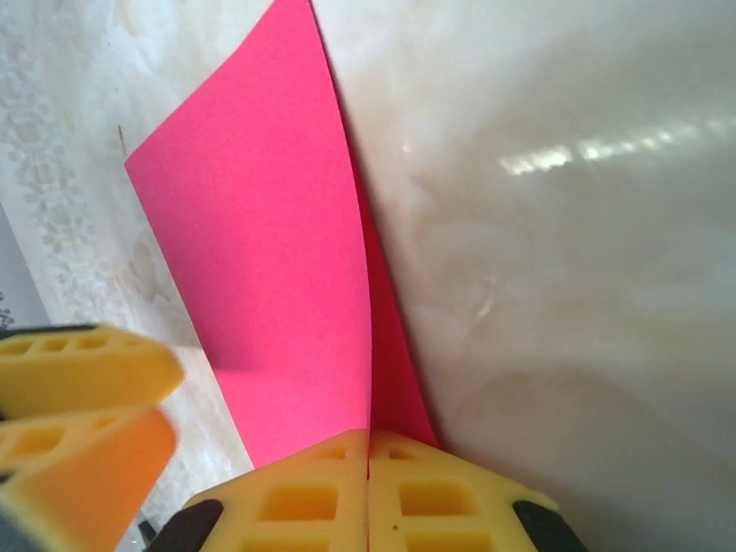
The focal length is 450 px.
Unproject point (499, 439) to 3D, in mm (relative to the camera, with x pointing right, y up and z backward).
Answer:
(22, -26, -74)

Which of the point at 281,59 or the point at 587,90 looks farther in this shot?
the point at 281,59

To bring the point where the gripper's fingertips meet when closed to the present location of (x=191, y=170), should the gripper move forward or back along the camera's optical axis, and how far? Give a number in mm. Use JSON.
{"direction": "forward", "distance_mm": 30}

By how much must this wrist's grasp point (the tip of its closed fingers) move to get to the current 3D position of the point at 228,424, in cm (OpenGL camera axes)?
(-5.5, -2.1, -8.2)

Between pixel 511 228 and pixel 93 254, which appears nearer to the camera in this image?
pixel 511 228

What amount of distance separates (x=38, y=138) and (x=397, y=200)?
0.927ft

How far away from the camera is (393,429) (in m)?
0.090

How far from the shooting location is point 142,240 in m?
0.180

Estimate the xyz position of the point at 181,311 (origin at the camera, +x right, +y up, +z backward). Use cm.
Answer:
(-7.2, -1.2, -17.2)

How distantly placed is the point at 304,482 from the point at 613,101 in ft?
0.215

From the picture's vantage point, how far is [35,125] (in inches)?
10.17

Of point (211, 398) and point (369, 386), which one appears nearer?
point (369, 386)

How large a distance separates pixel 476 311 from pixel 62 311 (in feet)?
1.605

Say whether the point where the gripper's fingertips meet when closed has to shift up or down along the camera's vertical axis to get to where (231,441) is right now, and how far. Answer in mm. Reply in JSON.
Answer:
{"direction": "down", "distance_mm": 28}

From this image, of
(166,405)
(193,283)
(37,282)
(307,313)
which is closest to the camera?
(307,313)

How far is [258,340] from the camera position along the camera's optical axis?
0.126 metres

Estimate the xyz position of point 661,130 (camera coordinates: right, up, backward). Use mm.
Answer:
(30, 15, -45)

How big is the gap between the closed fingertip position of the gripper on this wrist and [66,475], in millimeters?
69

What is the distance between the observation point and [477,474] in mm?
70

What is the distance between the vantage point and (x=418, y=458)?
77 mm

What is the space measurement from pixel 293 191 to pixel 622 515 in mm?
78

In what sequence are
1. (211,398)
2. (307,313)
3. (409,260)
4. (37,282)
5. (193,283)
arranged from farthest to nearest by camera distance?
1. (37,282)
2. (211,398)
3. (193,283)
4. (307,313)
5. (409,260)

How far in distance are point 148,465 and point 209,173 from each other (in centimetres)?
7.6

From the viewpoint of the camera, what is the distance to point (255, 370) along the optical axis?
0.133 metres

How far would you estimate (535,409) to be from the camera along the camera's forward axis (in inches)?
2.65

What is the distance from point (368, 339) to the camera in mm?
89
